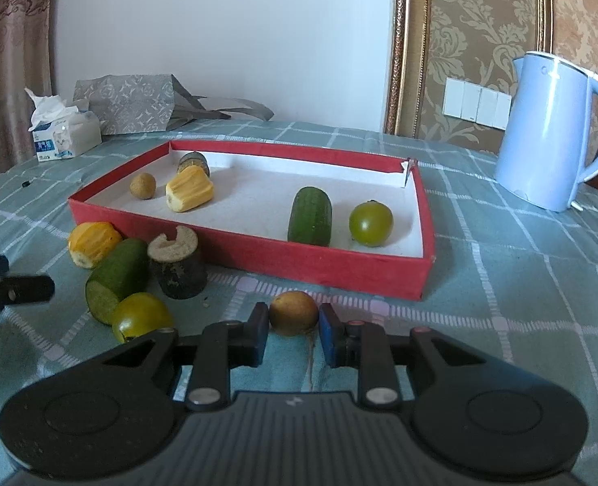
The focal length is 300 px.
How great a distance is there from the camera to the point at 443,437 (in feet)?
0.137

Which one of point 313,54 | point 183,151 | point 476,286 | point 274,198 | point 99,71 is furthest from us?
point 99,71

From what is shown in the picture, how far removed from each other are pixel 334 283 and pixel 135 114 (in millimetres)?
550

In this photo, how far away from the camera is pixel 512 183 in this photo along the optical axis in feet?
1.226

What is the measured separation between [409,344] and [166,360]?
0.235ft

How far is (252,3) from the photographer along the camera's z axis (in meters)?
0.609

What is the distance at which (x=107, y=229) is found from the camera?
0.696ft

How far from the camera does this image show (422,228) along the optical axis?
21.9 centimetres

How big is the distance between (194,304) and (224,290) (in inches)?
0.88

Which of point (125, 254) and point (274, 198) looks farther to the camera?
point (274, 198)

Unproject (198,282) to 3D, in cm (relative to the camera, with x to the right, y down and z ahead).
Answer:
(-6.5, 2.6, 18.8)

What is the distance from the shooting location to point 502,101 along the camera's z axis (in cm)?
53.1

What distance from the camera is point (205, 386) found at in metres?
0.061

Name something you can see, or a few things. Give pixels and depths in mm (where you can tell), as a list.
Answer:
- red tray [246, 259]: 199 mm
- green tomato [370, 223]: 217 mm
- small brown fruit [293, 312]: 140 mm
- light blue kettle [554, 137]

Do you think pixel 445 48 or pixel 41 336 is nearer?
pixel 41 336

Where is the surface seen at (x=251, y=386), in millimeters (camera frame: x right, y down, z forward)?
(-23, 72, 139)

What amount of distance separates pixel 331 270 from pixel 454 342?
113 millimetres

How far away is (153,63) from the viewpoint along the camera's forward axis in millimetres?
740
